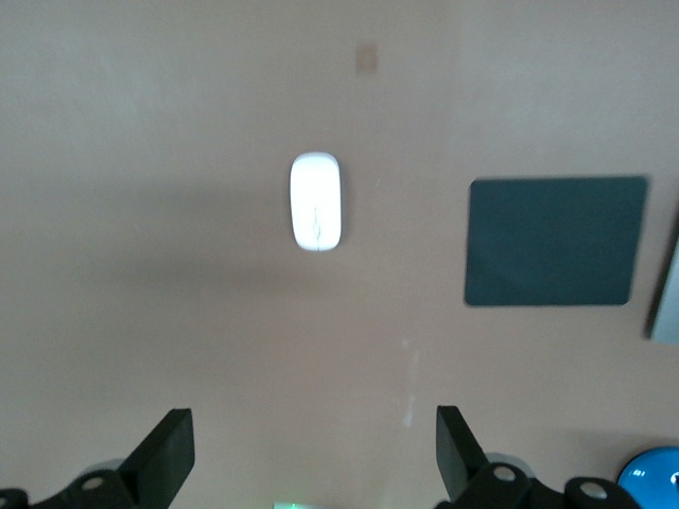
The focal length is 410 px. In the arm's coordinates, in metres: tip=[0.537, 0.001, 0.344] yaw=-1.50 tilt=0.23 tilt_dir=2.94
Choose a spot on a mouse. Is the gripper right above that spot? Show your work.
Mouse: pixel (314, 172)
Where the gripper would land: (352, 221)
Gap right in the picture ≈ -0.043 m
Gap up in the picture ≈ 0.059 m
Picture right, in the arm's axes = (cos(yaw), sin(yaw)) = (cos(-1.50), sin(-1.50)) = (0.071, -0.997)
Picture up, in the arm's axes = (-sin(yaw), cos(yaw)) = (0.997, 0.071)
Move = gap right · picture right + gap up · picture up = -0.043 · (0.071, -0.997) + 0.059 · (0.997, 0.071) = (0.056, 0.047) m
New position = tip + move = (0.537, 0.001) + (0.056, 0.047) = (0.593, 0.048) m
Distance to move = √(0.056² + 0.047²) = 0.073 m
Lined up (within 0.02 m)? 0.073 ≥ 0.02, so no
